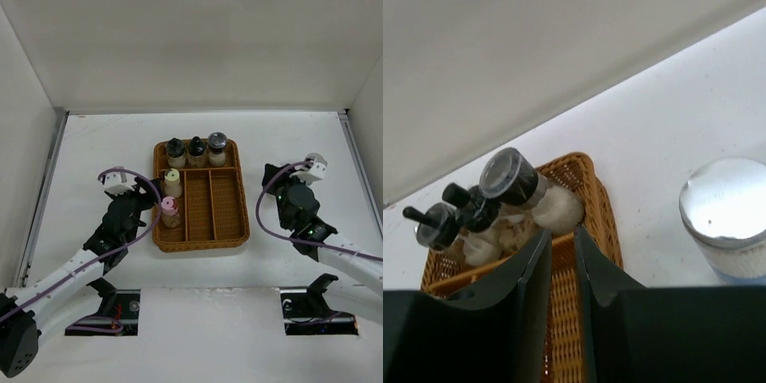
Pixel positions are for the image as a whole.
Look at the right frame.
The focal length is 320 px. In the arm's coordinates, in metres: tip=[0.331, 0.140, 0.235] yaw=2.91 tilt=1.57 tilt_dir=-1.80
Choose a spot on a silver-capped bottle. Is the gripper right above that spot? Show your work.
Silver-capped bottle: pixel (736, 218)
Spot straight below the gripper: (695, 340)
Offset right in the image: about 0.071 m
Offset up in the image: about 0.020 m
Image right, in the arm's axes = (cos(yaw), sin(yaw)) = (cos(2.91), sin(2.91)) = (-0.973, 0.230)
Image up, in the arm's axes = (-sin(yaw), cos(yaw)) = (-0.230, -0.973)
Move = offset right * image right + offset up * image up = 0.071 * (-0.973, 0.230) + 0.020 * (-0.230, -0.973) = (-0.074, -0.003) m
Goal = tip + move = (0.331, 0.140) + (-0.074, -0.003) = (0.257, 0.137) m
Distance to move = sqrt((-0.074)^2 + (-0.003)^2) = 0.074 m
Lined up (within 0.02 m)? 0.074 >= 0.02, so no
